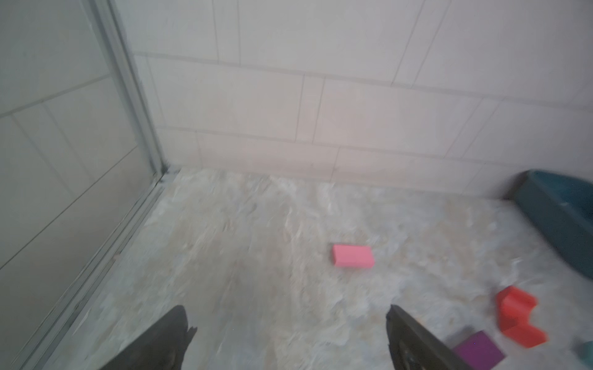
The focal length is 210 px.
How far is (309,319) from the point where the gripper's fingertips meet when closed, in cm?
19.3

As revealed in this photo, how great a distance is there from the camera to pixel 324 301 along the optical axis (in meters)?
0.27

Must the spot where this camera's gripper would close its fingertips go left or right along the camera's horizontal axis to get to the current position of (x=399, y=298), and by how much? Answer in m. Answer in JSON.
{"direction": "right", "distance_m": 0.151}

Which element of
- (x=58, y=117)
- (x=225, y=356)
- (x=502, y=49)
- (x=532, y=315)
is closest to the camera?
(x=225, y=356)

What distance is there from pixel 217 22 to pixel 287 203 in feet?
0.98

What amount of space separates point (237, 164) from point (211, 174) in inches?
2.53

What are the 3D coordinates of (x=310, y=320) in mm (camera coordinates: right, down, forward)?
(24, 152, 257)

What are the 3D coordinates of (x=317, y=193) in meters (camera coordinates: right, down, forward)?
(0.055, 0.008, 0.428)

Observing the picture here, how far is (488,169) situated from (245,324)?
580mm

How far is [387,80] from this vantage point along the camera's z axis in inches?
14.51

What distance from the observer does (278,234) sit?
34.5 centimetres

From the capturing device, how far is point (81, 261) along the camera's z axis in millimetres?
295

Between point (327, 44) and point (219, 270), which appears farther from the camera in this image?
point (327, 44)

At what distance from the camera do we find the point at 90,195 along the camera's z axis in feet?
1.02

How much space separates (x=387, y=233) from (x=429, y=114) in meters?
0.23

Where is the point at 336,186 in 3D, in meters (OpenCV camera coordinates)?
(0.100, -0.007, 0.451)

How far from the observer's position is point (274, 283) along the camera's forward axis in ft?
0.94

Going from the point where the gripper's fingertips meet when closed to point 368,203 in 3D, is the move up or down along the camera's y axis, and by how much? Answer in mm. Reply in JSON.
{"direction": "up", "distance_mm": 25}

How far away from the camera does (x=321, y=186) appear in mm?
446

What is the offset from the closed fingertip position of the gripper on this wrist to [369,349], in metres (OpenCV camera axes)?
(0.092, 0.124, 0.146)

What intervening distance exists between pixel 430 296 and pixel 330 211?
188 millimetres

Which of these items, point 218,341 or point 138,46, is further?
point 138,46

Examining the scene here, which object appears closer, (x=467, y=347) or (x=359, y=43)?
(x=467, y=347)

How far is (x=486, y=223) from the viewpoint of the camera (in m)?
0.41

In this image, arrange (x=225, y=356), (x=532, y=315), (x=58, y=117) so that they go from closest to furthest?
(x=225, y=356)
(x=58, y=117)
(x=532, y=315)

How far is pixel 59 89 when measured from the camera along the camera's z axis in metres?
0.26

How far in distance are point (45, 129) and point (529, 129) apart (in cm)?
78.8
